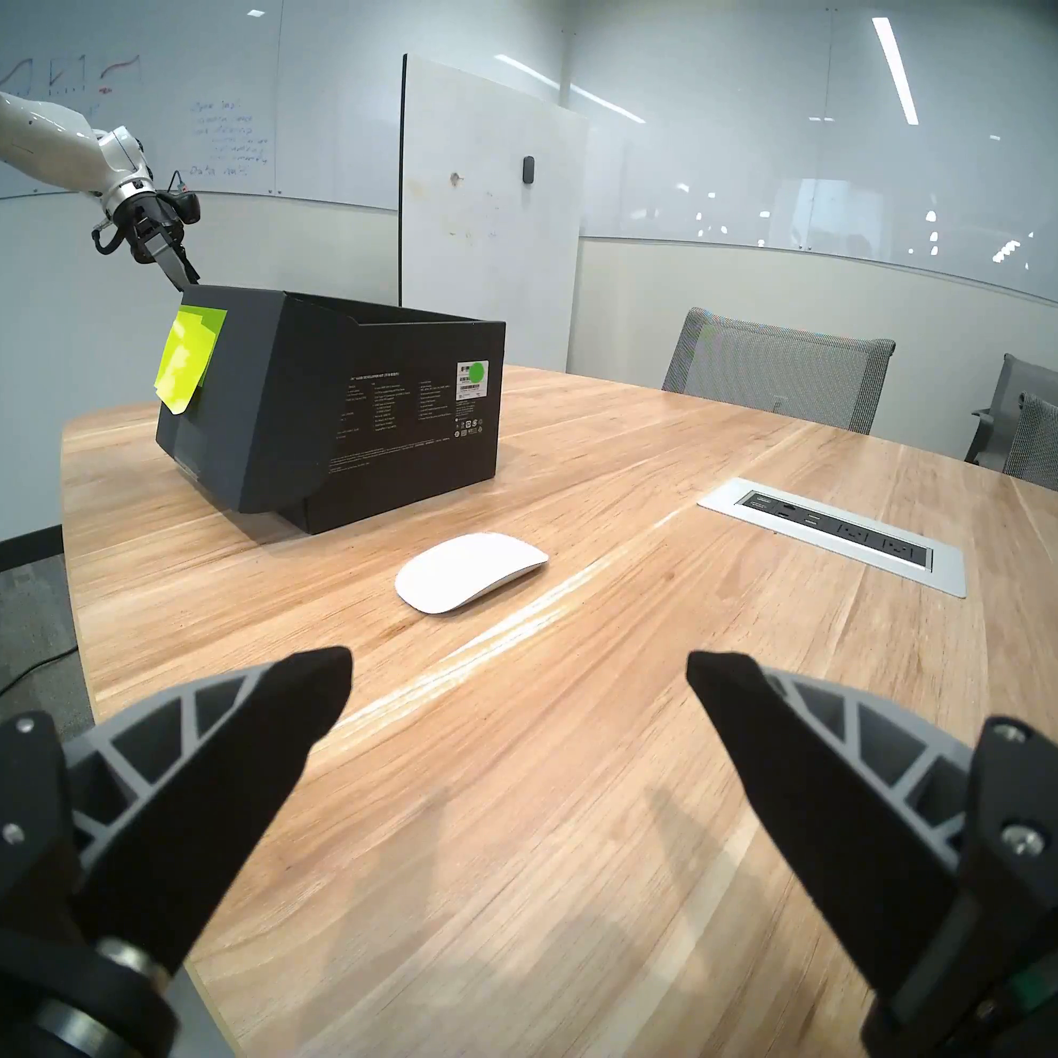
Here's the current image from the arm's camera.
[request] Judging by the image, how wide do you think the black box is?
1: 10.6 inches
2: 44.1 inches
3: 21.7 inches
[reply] 1
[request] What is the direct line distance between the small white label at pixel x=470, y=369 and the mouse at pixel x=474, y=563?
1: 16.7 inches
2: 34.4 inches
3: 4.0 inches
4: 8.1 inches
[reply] 4
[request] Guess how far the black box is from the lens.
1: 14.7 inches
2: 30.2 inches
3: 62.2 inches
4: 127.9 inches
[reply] 1
